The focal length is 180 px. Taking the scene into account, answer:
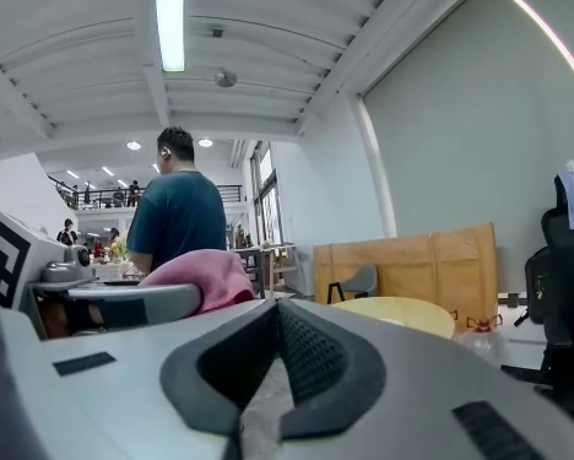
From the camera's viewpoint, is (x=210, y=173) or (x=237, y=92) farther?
(x=210, y=173)

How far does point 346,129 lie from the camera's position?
1865mm

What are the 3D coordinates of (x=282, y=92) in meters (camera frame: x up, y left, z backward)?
(1.820, 0.038, -2.044)

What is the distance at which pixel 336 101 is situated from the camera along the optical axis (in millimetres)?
1917

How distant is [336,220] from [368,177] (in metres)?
0.704

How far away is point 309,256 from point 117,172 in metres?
5.079

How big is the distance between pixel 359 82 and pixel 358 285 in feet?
7.132

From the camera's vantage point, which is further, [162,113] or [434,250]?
[162,113]

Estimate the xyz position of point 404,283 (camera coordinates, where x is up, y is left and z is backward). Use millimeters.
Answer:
(-454, -947, -1360)

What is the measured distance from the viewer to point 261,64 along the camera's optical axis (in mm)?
1530

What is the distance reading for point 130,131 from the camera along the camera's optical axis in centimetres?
176.0

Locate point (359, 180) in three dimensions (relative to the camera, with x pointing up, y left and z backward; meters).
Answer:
(0.498, -0.765, -1.802)

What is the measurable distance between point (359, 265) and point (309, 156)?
175.7 centimetres

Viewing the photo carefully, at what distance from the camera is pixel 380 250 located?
1580mm

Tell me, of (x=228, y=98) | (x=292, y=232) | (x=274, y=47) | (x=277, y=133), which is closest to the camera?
(x=274, y=47)

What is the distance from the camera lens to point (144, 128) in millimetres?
1833

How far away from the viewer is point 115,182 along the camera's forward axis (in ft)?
11.837

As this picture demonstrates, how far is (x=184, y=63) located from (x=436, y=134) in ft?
7.232

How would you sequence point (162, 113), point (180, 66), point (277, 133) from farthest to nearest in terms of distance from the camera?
1. point (277, 133)
2. point (162, 113)
3. point (180, 66)

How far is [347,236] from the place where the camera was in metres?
2.071

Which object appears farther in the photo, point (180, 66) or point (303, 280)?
point (303, 280)

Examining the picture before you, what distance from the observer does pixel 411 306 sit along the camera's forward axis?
0.774 metres

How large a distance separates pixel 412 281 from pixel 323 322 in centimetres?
158.2
